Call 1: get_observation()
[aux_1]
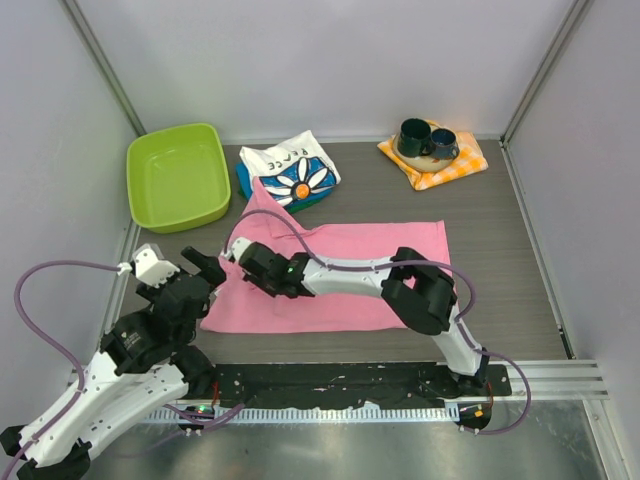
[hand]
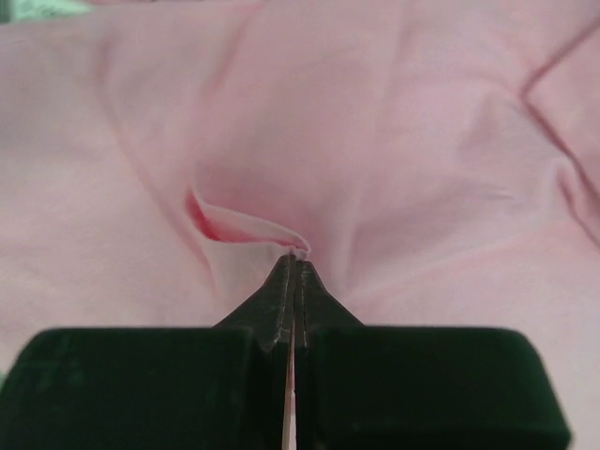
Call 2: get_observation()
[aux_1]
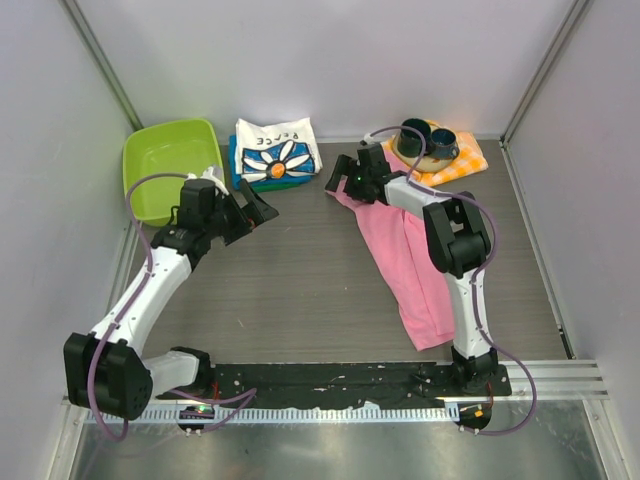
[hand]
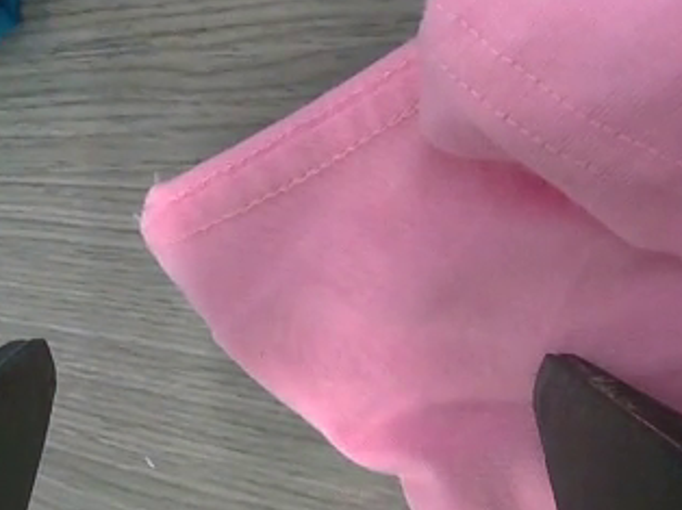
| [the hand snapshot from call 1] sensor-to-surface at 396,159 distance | 0.172m |
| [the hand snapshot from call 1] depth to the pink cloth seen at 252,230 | 0.159m |
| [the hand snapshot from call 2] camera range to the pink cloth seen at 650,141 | 0.116m |
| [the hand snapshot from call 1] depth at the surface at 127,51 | 0.143m |
